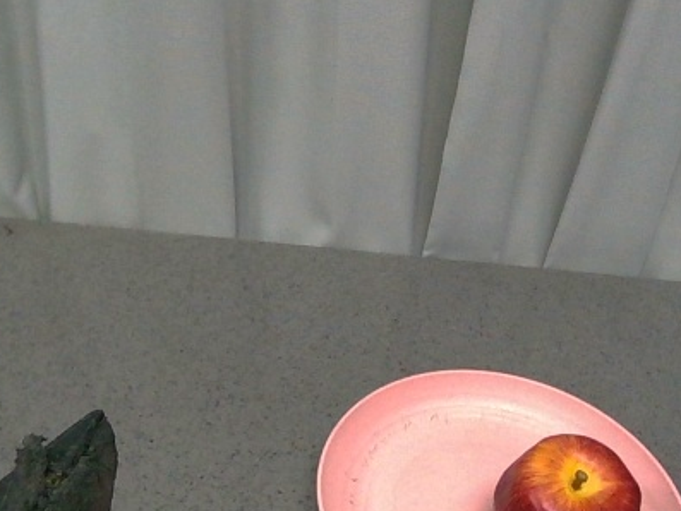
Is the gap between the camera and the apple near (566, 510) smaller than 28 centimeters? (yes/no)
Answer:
no
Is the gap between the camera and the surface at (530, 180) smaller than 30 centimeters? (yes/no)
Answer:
no
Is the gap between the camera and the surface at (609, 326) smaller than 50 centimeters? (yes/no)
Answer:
no
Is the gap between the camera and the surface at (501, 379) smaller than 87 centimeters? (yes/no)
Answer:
yes
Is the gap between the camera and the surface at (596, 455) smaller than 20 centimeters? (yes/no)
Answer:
no
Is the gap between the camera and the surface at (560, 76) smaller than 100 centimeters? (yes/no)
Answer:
yes
